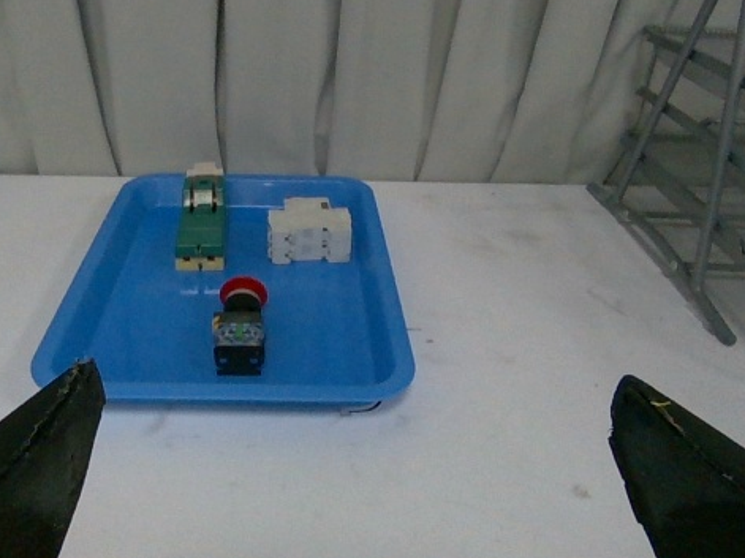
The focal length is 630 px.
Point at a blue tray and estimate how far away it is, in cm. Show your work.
Location: (133, 313)
Endpoints: (72, 285), (396, 294)
Size in pixels = sqrt((396 - 72)^2 + (294 - 285)^2) = 324 px
Real size ≈ 26.4 cm
Distance from the camera = focal length * real size / size in pixels = 630 * 26.4 / 324 = 51.3 cm
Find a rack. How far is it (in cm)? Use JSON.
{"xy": [726, 218], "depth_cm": 57.5}
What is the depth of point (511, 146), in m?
0.707
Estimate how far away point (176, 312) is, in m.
0.537
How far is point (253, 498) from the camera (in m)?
0.387
